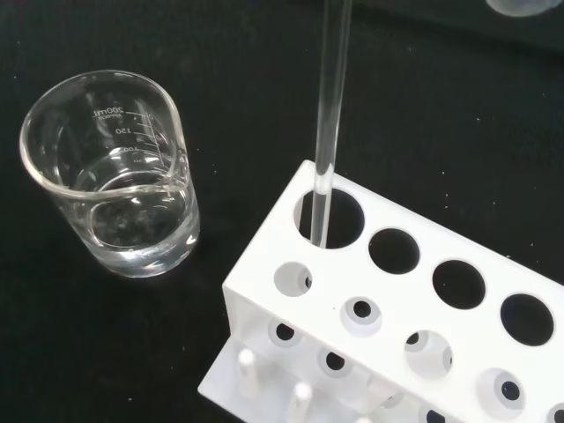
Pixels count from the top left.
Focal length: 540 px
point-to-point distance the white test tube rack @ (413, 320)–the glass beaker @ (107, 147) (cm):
17.9
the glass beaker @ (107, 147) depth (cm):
28.5
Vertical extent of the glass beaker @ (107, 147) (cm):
9.8
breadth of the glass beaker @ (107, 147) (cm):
6.7
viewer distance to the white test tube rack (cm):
21.0
